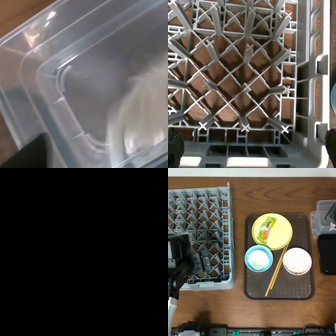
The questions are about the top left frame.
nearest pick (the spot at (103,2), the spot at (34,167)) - the spot at (34,167)
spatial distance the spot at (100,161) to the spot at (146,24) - 16.2 cm
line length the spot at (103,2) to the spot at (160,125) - 13.9 cm
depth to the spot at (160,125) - 21.7 cm
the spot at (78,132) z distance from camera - 24.6 cm
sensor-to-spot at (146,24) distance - 24.1 cm
